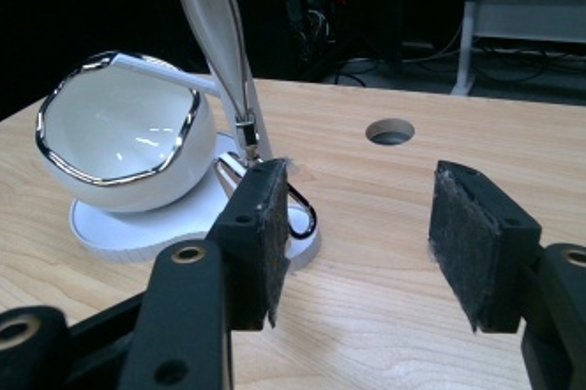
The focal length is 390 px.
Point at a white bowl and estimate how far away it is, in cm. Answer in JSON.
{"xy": [126, 126], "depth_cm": 34.9}
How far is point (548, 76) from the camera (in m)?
1.693
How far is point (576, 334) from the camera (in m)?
0.055
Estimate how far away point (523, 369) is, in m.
0.207
